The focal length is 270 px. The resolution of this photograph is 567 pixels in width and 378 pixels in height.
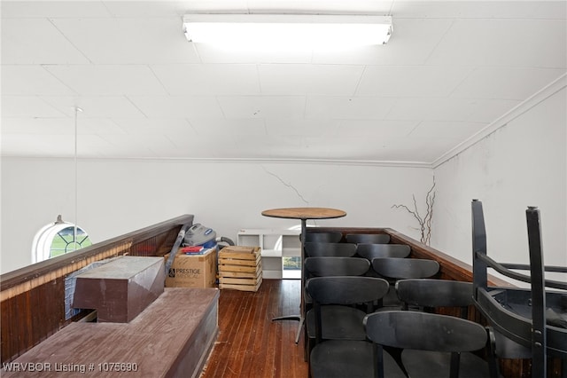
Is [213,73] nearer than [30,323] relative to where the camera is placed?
No

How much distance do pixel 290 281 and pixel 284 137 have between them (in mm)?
2166

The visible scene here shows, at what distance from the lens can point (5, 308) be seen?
1.07 m

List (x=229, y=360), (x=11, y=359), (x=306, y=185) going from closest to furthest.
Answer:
(x=11, y=359) < (x=229, y=360) < (x=306, y=185)

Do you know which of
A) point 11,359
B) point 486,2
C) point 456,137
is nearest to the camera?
point 11,359

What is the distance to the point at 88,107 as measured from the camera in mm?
2947

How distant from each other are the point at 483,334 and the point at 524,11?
2.05 meters

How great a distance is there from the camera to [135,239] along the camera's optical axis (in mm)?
2541

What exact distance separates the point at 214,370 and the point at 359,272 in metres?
1.32

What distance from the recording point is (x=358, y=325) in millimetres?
1822

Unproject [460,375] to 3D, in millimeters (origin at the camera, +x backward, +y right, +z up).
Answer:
(-1325, 870, -918)

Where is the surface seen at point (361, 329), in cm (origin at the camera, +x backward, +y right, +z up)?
(-176, 51, -92)

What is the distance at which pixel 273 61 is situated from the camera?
2.23 m

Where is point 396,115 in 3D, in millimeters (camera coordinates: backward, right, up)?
(-3062, 1285, 831)

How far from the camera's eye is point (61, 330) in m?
1.27

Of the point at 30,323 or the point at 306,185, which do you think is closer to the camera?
the point at 30,323

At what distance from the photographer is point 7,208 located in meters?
4.84

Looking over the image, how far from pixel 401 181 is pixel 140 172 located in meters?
4.63

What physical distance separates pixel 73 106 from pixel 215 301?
2721mm

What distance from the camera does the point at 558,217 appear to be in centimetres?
236

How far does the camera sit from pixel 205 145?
4.05m

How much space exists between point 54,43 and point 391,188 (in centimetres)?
466

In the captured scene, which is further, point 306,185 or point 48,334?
point 306,185
